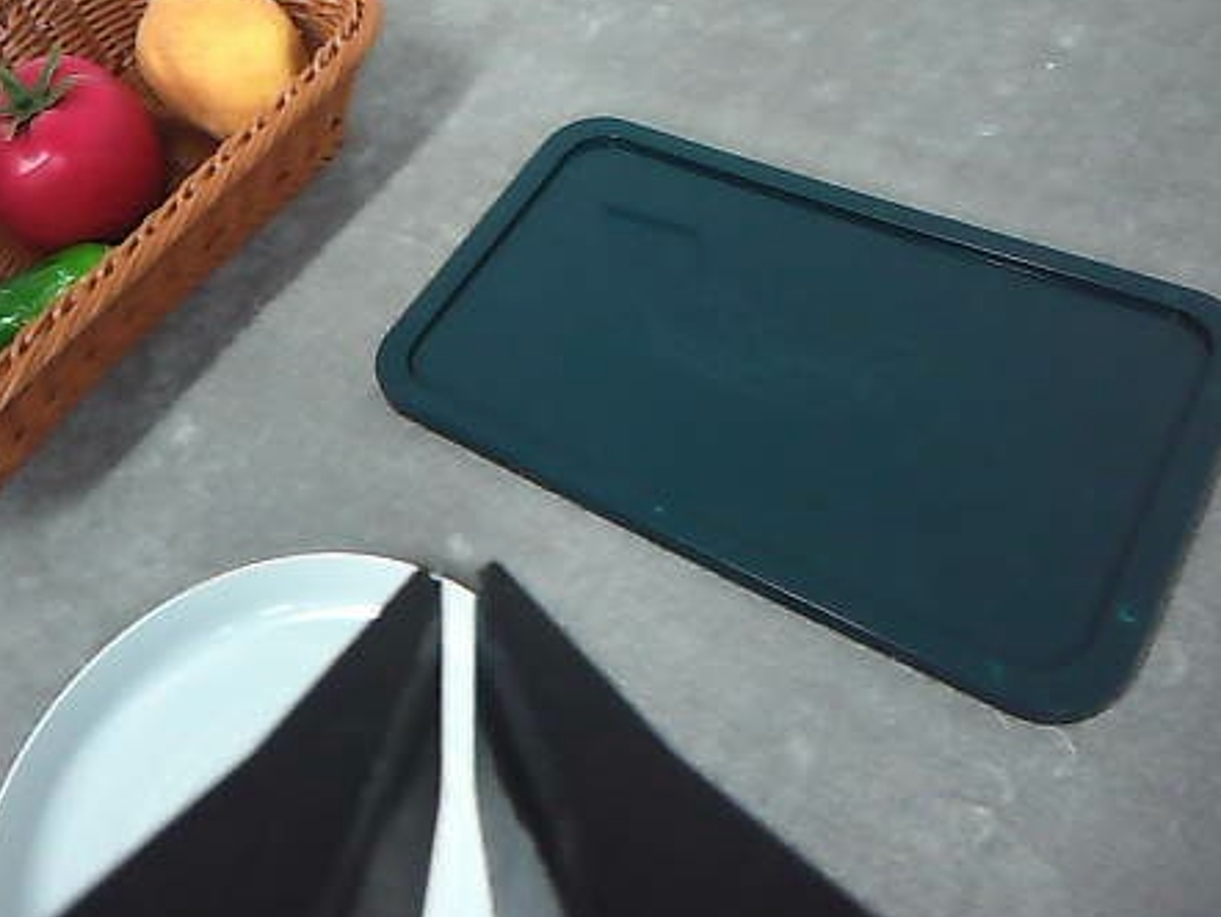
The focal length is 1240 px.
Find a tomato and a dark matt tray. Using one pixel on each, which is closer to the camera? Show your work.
Tomato: pixel (64, 161), depth ≈ 48.5 cm
Dark matt tray: pixel (932, 429), depth ≈ 40.5 cm
Compare the depths: 40.5 < 48.5
Closer to the camera: dark matt tray
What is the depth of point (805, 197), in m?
0.474
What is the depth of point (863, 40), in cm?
52.9
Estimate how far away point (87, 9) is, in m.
0.598
